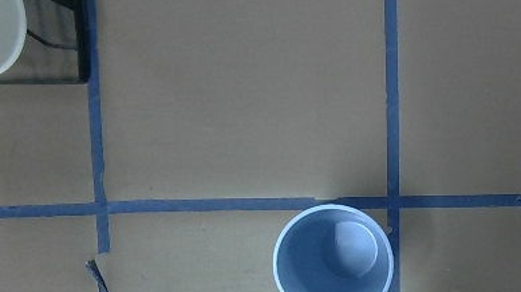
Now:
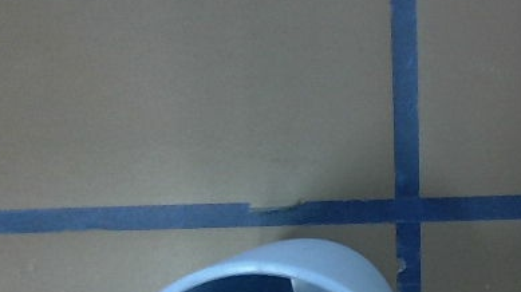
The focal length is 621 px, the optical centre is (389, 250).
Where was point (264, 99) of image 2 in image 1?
[324, 148]
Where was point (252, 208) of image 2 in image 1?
[316, 200]
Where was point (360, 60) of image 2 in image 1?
[371, 130]
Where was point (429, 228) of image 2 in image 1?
[403, 211]
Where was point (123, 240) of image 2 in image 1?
[252, 215]
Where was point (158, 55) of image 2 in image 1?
[275, 126]
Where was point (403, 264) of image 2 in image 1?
[390, 229]
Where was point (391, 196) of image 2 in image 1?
[385, 195]
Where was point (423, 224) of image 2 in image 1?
[400, 209]
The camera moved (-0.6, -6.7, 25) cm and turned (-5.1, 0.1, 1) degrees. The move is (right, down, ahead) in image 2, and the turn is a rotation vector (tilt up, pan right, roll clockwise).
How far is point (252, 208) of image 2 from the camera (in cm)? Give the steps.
Same point in image 1: (316, 200)
Lens distortion: small
Corrected for the turn = (316, 200) rotated by (5.1, -0.1, -1) degrees = (313, 145)
Shift in y = 145 − 208 = -63 px
Pixels from centre = 145 − 250 = -105 px
Depth = (focal length × move down − pixels from centre × move ahead) / shift = (621 × (-6.7) − (-105) × 25) / (-63) = (-4160.7 − (-2625)) / (-63) = -1535.7 / (-63) = 24.4 cm
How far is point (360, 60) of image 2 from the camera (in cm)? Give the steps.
Same point in image 1: (371, 130)
Lens distortion: small
Corrected for the turn = (371, 130) rotated by (5.1, -0.1, -1) degrees = (367, 72)
Shift in y = 72 − 60 = 12 px
Pixels from centre = 72 − 250 = -178 px
Depth = (focal length × move down − pixels from centre × move ahead) / shift = (621 × (-6.7) − (-178) × 25) / 12 = (-4160.7 − (-4450)) / 12 = 289.3 / 12 = 24.1 cm
